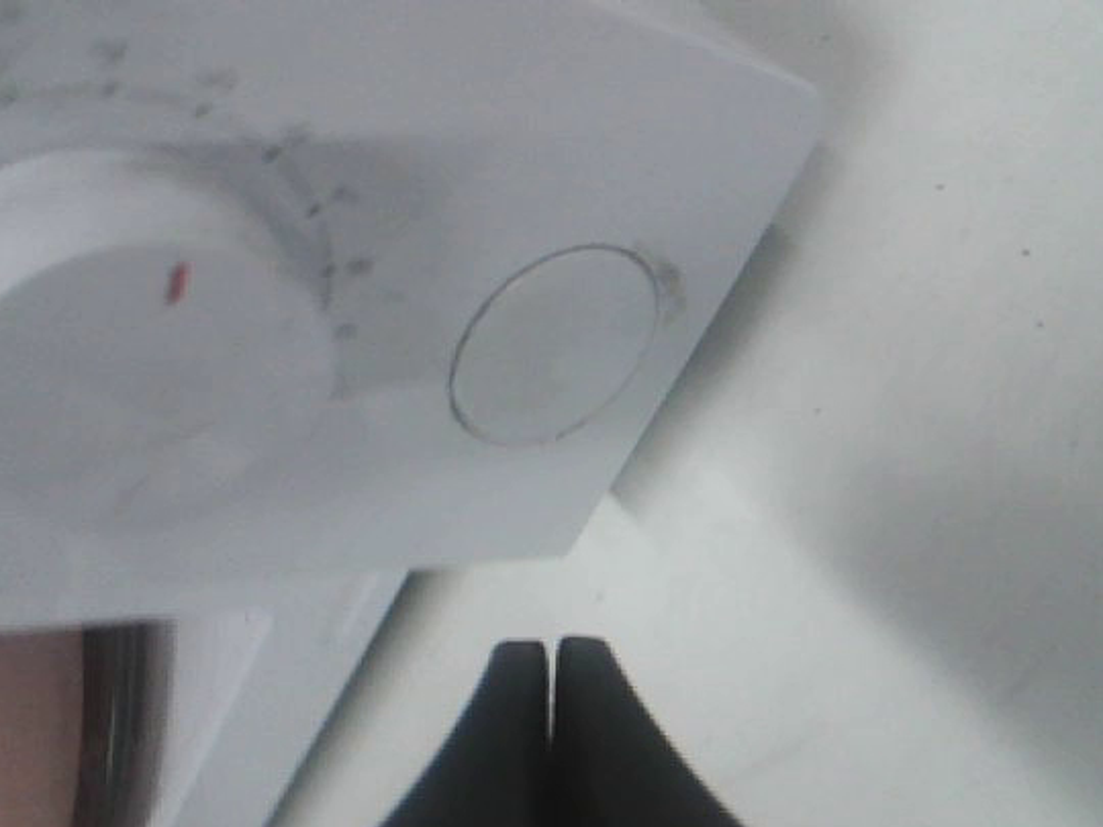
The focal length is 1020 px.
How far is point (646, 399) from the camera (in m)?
0.166
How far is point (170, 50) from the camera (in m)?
0.093
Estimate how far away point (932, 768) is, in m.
0.153
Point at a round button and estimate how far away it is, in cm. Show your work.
Pixel: (550, 352)
Edges: (470, 431), (640, 260)
Span in the image = √((640 − 470)² + (431 − 260)²) = 241 px
Real span ≈ 3.4 cm
Depth = focal length × real span / span in the image = 1020 × 3.4 / 241 = 14.4 cm
